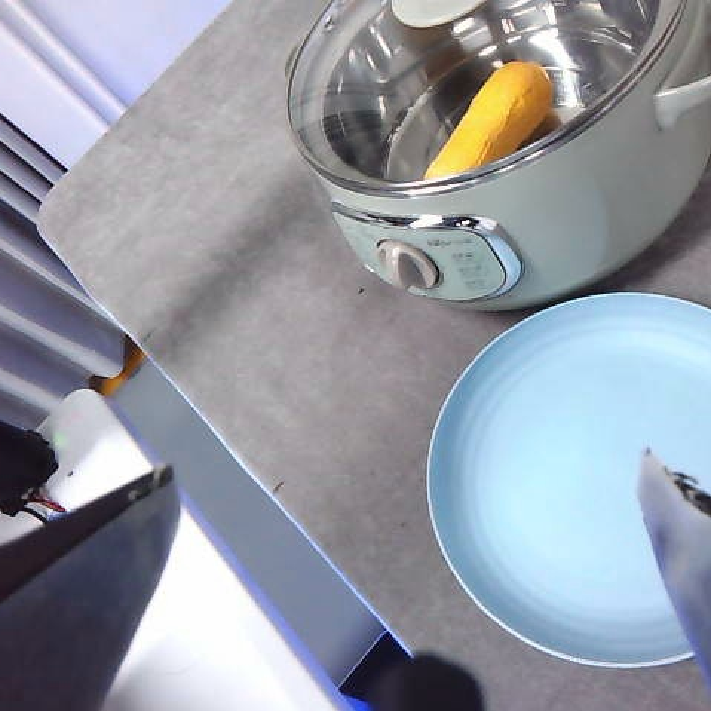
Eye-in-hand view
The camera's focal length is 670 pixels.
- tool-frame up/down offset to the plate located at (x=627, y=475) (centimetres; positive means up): -11.8
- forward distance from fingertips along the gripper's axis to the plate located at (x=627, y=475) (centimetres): 19.6
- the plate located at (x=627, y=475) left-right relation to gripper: right
